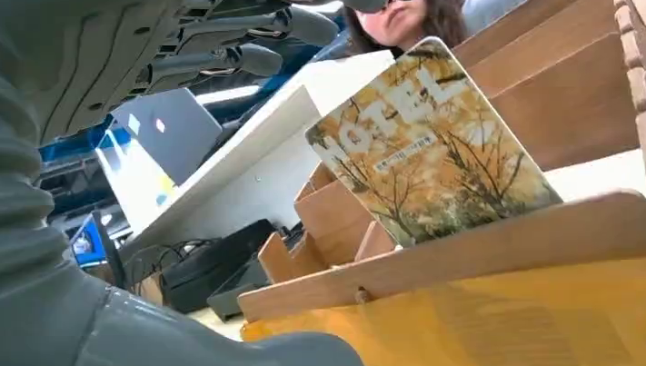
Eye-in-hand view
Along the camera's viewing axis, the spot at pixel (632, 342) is 9.2 centimetres out.
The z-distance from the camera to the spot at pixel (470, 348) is 12.4 centimetres.
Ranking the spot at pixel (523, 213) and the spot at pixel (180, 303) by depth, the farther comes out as the spot at pixel (180, 303).
